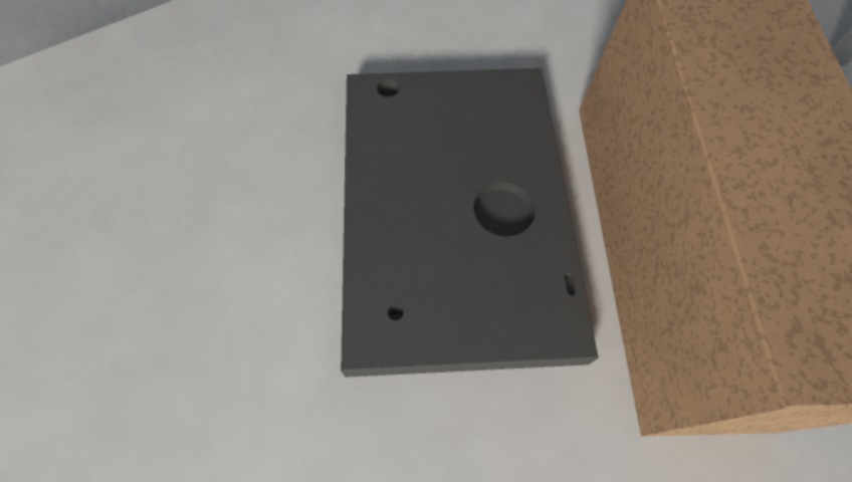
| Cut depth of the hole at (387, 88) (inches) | 0.4 |
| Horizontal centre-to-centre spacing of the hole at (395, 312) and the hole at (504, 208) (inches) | 3.1 |
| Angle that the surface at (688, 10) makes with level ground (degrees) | 0 |
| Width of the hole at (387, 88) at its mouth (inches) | 0.5 |
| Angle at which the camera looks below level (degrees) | 65 |
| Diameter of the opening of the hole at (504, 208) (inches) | 1.3 |
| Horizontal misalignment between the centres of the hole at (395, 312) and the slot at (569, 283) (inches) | 3.4 |
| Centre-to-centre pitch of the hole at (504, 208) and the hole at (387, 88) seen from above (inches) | 4.0 |
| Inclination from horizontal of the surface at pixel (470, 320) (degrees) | 0 |
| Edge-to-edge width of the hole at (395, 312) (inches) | 0.3 |
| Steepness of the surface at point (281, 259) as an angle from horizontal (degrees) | 0 |
